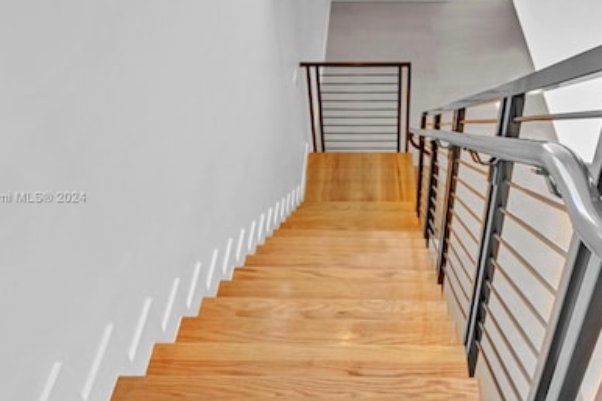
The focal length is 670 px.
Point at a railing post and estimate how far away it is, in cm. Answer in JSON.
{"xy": [490, 228], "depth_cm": 194.8}
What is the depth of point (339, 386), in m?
1.752
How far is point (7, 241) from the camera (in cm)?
138.4
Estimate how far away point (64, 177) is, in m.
1.575
